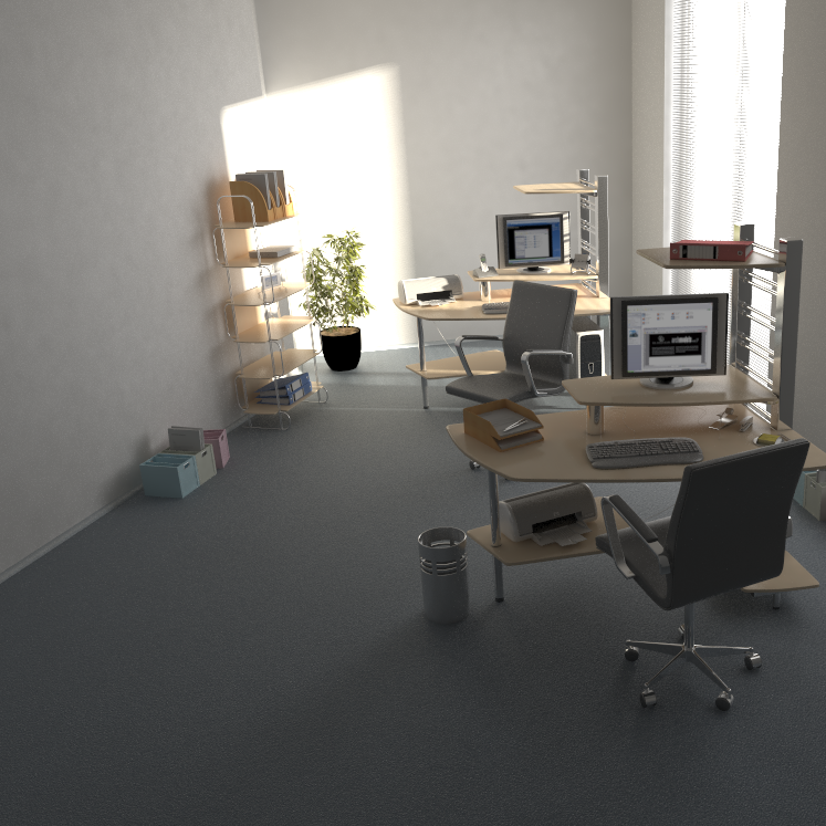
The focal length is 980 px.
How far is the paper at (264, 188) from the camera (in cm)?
653.9
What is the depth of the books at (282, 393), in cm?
691.7
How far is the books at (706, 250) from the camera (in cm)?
425.9
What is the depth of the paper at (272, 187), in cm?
665.0
